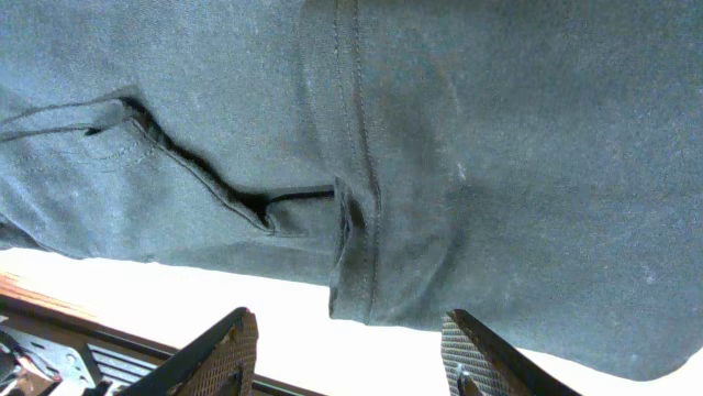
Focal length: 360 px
<question>Still short of the dark cloth near (428, 153) after the jaws advance 4cm straight ahead? Answer yes or no.</question>
<answer>Yes</answer>
<question>Need the left-right offset of the dark cloth near (428, 153) wrt the fingertips. Answer in cm. Reply in plain English.</question>
<answer>It's 3.2cm to the right.</answer>
<question>Which way in the onboard image, up or down, gets the tool pointing at the dark cloth near (428, 153)? Reply in plain English.</question>
<answer>Up, in its own frame.</answer>
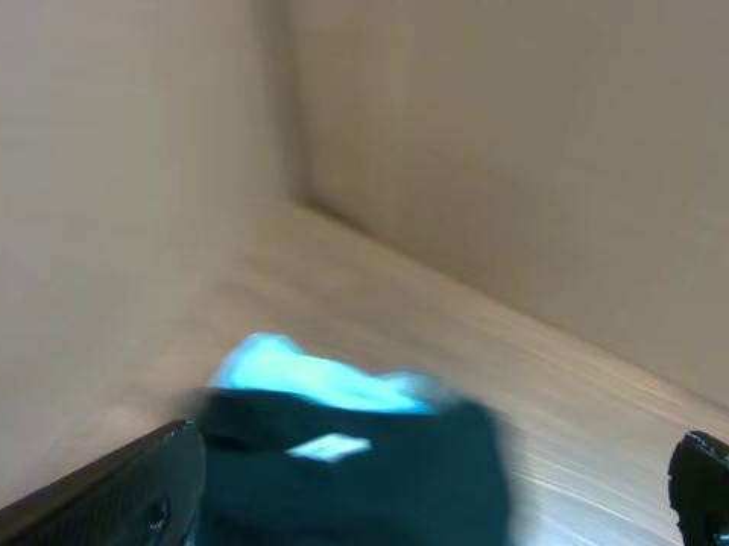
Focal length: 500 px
<question>Still short of the dark cloth near (416, 492) after the jaws advance 9.6cm straight ahead? Answer yes or no.</question>
<answer>Yes</answer>
<question>Need the left-right offset of the dark cloth near (416, 492) wrt the fingertips. Answer in cm. Reply in plain English.</question>
<answer>It's 2.1cm to the left.</answer>
<question>Which way in the onboard image, up or down, gets the tool pointing at the dark cloth near (416, 492)? Reply in plain English.</question>
<answer>Down, in its own frame.</answer>
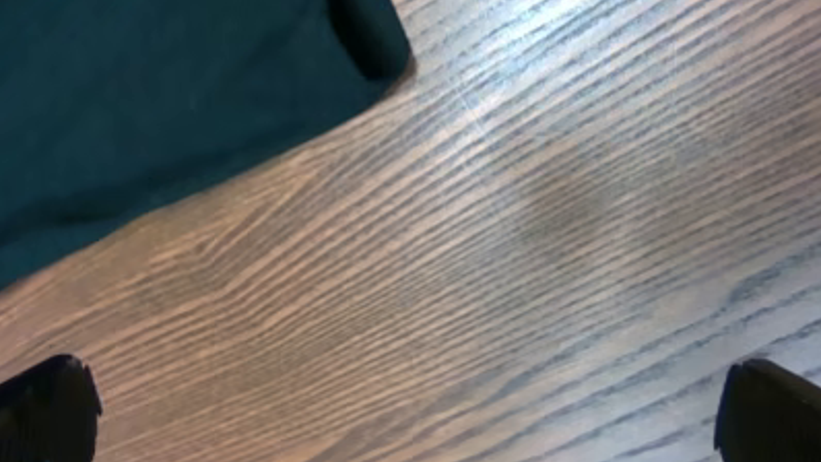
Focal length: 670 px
<question>Still short of the dark cloth near (75, 17) after the jaws advance 40cm straight ahead? Answer yes or no.</question>
<answer>No</answer>
<question>Need the left-right offset of the dark cloth near (75, 17) wrt the fingertips. Answer in cm. Reply in plain English.</question>
<answer>It's 13.6cm to the left.</answer>
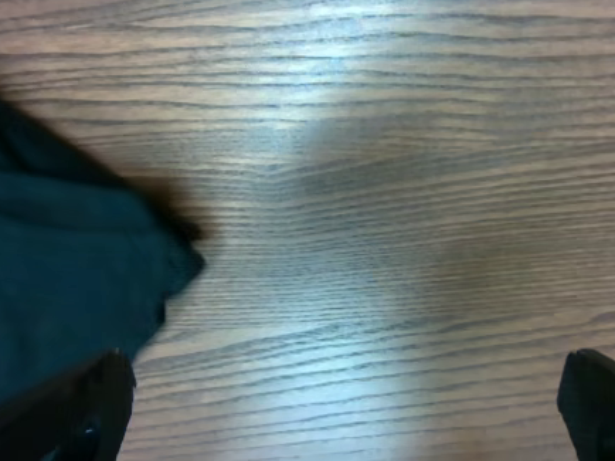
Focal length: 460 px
<question>Still short of the dark cloth near (46, 261) after the jaws advance 30cm straight ahead? Answer yes or no.</question>
<answer>No</answer>
<question>Need the left-right offset of the dark cloth near (46, 261) wrt the fingertips. Answer in cm. Reply in plain English.</question>
<answer>It's 16.3cm to the left.</answer>
